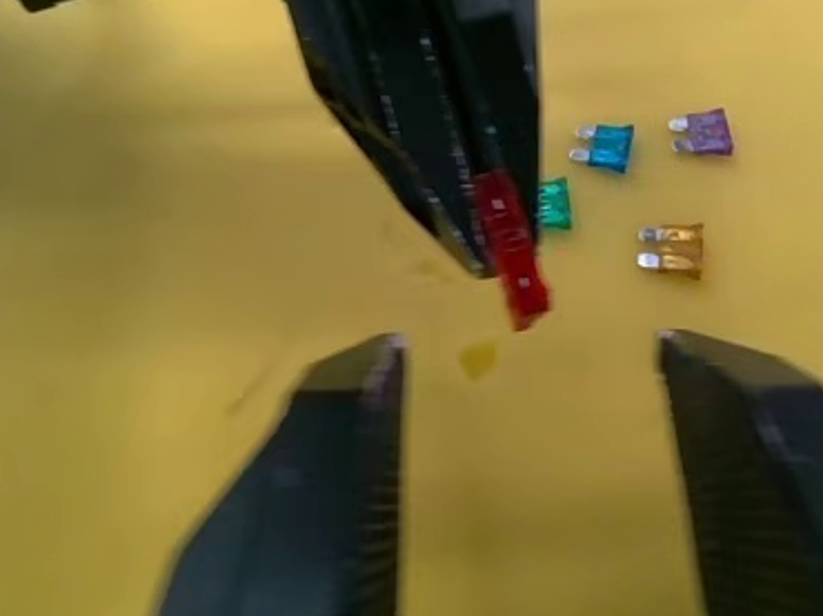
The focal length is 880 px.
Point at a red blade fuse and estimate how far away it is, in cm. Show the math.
Pixel: (497, 201)
Edge pixels: (488, 174), (535, 316)
Size in the image = √((535 − 488)² + (316 − 174)²) = 150 px
Real size ≈ 1.9 cm
Distance from the camera = focal length × real size ÷ size in the image = 880 × 1.9 ÷ 150 = 11.1 cm
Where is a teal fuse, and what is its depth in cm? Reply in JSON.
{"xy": [612, 141], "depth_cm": 28.1}
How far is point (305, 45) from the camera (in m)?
0.123
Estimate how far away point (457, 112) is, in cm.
11.7
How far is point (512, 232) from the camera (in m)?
0.109
